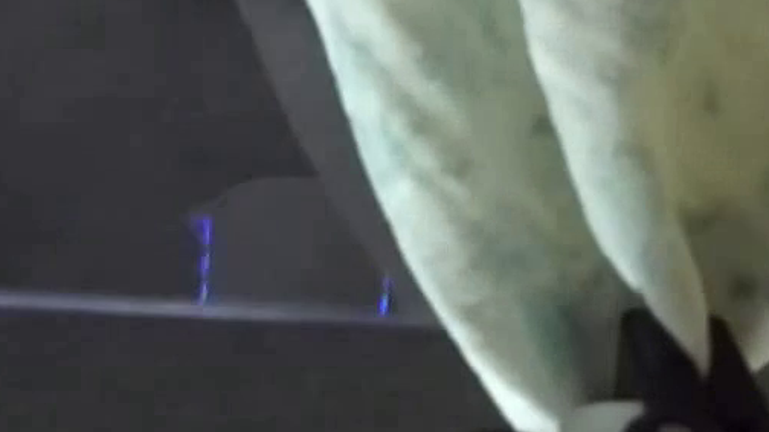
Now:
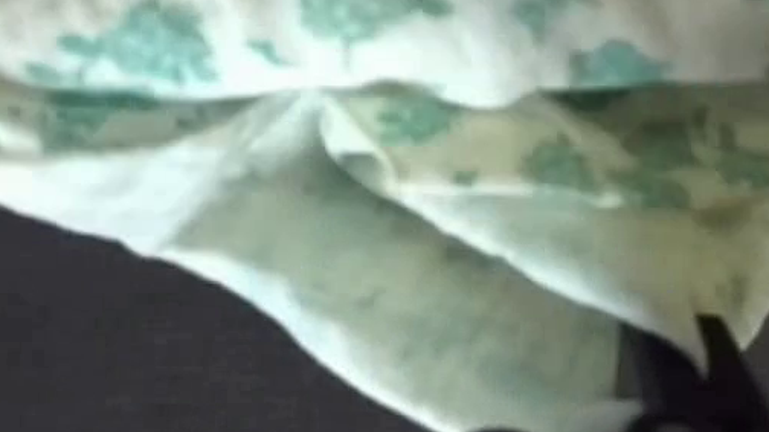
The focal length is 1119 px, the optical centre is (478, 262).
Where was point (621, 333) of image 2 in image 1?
moved
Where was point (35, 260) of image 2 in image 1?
out of view
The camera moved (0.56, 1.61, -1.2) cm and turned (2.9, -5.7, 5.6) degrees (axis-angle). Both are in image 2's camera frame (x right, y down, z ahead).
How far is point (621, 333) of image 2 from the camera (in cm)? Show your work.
Same point in image 1: it moved, so can't triangulate
Estimated depth: about 16.4 cm
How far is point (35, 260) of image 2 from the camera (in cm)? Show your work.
Same point in image 1: out of view, so can't triangulate
Estimated depth: about 60.0 cm
